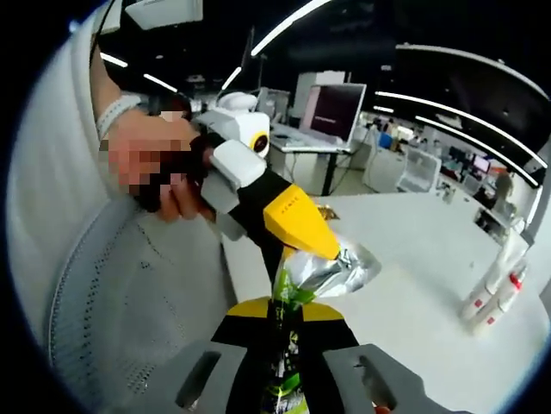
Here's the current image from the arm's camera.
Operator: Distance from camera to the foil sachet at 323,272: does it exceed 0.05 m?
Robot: Yep.
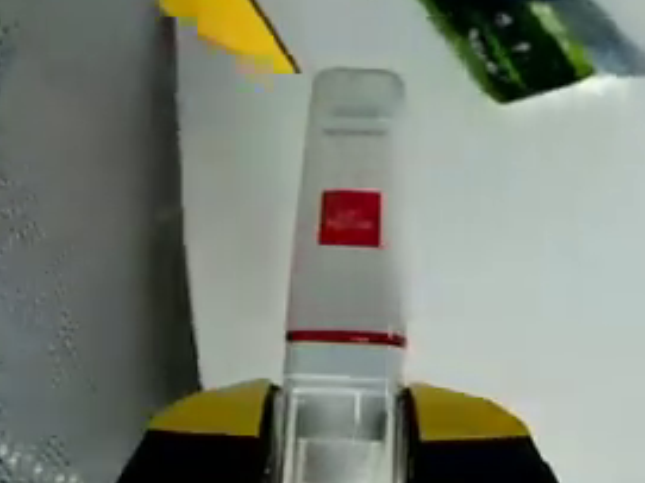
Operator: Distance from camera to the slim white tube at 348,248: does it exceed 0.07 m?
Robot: Yep.
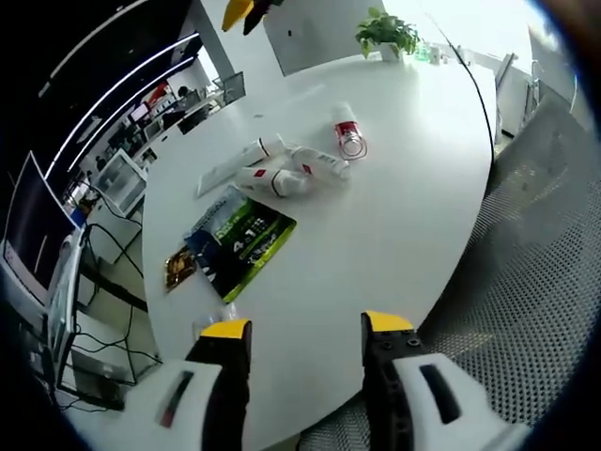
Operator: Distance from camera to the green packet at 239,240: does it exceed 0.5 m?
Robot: Nope.
